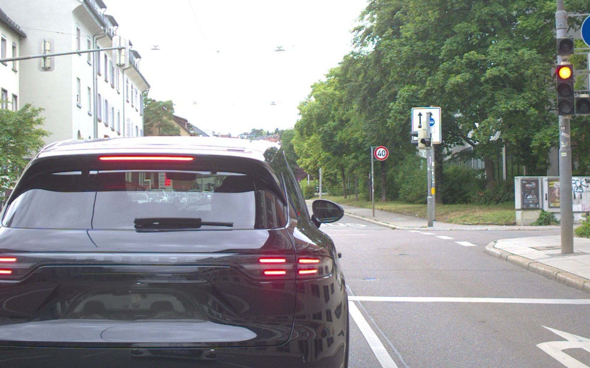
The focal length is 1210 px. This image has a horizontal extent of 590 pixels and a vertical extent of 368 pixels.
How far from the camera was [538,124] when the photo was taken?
4122 centimetres

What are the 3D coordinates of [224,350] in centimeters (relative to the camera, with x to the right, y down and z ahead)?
(-31, 73, 533)

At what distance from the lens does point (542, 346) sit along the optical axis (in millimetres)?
10569

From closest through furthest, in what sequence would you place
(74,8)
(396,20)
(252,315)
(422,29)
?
(252,315), (422,29), (396,20), (74,8)

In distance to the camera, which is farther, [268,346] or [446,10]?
[446,10]

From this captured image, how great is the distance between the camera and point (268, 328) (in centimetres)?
538

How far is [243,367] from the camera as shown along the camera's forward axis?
527 centimetres

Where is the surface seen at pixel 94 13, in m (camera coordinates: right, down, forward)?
(-11.79, -9.93, 70.60)

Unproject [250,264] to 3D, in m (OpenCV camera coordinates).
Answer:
(-0.20, 0.36, 5.41)

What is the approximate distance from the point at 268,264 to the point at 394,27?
46.3m

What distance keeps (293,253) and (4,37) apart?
5861 cm

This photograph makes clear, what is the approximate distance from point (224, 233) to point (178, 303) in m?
0.37

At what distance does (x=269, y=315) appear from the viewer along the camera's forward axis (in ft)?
17.6

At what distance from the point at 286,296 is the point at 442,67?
39.2 metres

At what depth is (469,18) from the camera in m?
45.5

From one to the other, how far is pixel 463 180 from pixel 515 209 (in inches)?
698

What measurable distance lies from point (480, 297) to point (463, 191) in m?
47.0

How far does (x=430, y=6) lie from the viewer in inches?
1721

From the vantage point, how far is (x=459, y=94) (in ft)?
139

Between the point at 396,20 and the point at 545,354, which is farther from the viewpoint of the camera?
the point at 396,20

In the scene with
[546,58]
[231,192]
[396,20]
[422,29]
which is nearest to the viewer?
[231,192]

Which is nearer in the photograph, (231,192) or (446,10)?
(231,192)

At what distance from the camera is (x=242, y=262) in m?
5.34
